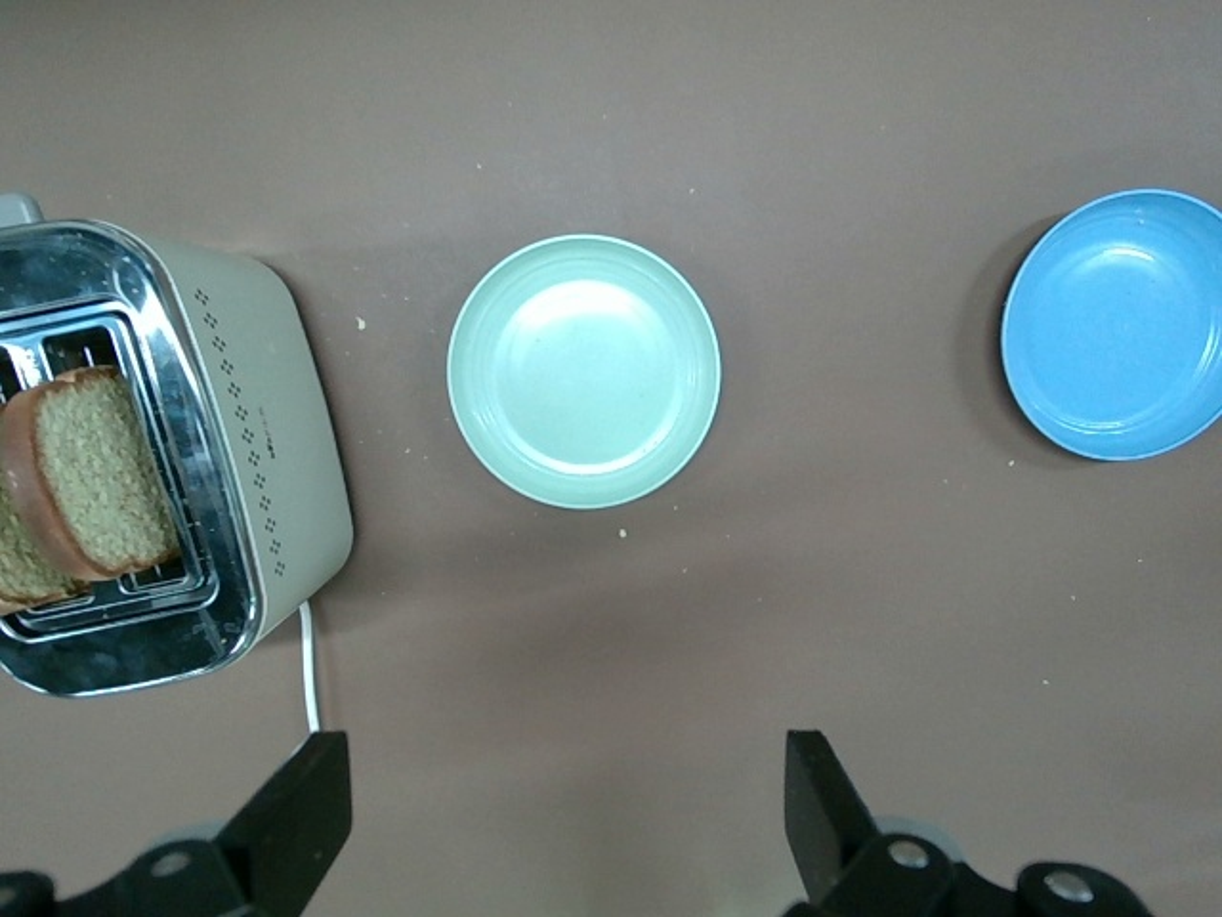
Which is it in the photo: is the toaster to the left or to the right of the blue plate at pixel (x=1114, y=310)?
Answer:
left
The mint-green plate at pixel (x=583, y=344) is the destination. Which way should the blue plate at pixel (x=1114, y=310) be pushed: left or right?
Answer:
left
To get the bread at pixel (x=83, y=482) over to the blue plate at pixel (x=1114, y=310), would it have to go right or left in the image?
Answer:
right
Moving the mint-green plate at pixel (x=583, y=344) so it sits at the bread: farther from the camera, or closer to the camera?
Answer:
closer
